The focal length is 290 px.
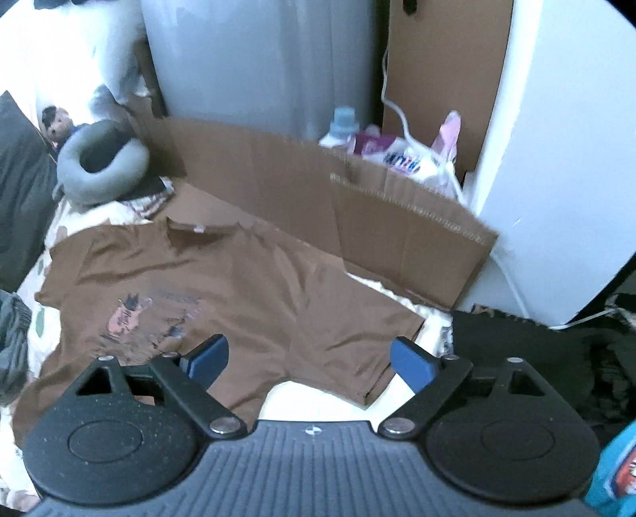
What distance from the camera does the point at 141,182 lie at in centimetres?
68.5

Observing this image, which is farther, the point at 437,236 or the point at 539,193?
the point at 437,236

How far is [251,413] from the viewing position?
1.237ft

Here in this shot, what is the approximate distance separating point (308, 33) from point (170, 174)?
24.06 inches

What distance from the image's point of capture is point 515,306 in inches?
15.76

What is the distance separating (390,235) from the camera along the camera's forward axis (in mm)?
423

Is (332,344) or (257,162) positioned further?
(257,162)

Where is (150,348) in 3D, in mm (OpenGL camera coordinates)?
(-287, -141, -438)

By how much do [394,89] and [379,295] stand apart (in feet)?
1.542

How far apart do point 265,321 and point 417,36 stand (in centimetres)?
63.7

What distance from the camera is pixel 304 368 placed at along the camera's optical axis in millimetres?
417

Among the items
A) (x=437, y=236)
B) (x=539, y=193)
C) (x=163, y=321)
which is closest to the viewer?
(x=539, y=193)

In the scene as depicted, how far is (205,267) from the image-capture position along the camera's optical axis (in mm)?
537

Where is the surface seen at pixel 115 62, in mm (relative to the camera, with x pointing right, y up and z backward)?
(-495, 503, -462)

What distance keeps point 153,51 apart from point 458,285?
803mm

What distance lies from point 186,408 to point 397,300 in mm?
450

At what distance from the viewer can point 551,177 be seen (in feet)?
0.816

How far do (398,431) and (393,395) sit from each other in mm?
381

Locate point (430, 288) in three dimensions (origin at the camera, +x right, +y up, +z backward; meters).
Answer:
(0.183, -0.034, -0.454)

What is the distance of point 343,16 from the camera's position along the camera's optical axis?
0.405 meters

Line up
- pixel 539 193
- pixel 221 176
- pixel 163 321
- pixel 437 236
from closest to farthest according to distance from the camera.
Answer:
1. pixel 539 193
2. pixel 437 236
3. pixel 163 321
4. pixel 221 176

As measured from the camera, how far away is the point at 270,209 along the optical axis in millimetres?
623

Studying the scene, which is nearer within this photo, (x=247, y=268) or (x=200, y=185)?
(x=247, y=268)
